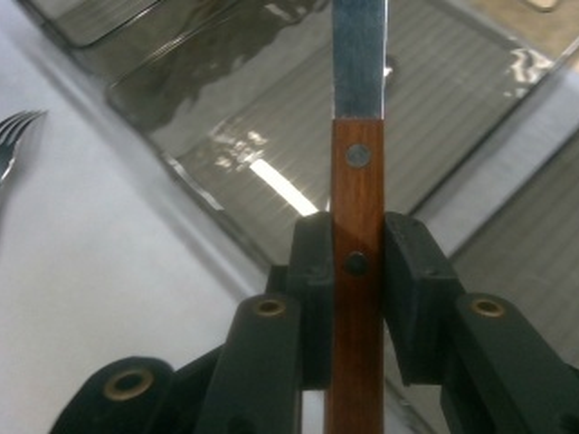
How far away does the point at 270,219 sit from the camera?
24.9cm

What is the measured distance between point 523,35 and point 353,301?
0.303 metres

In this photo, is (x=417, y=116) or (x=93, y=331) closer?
(x=93, y=331)

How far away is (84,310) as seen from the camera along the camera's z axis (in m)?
0.241

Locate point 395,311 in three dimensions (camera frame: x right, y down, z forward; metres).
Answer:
(0.021, 0.019, 0.077)

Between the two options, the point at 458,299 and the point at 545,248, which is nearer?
the point at 458,299

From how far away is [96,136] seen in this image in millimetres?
290

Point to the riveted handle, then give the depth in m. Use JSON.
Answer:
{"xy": [355, 245], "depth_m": 0.083}

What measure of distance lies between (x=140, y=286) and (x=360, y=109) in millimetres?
202

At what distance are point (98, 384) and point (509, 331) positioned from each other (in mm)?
61

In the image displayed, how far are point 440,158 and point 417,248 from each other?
198 mm

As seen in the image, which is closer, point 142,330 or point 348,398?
point 348,398

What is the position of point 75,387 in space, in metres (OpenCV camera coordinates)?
(-0.117, 0.094, 0.224)

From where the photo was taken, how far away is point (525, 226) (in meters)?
0.229

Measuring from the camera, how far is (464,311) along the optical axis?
2.49 inches

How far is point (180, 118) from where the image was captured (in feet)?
0.940

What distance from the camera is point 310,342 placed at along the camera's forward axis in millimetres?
69

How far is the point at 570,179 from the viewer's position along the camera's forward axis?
238 mm
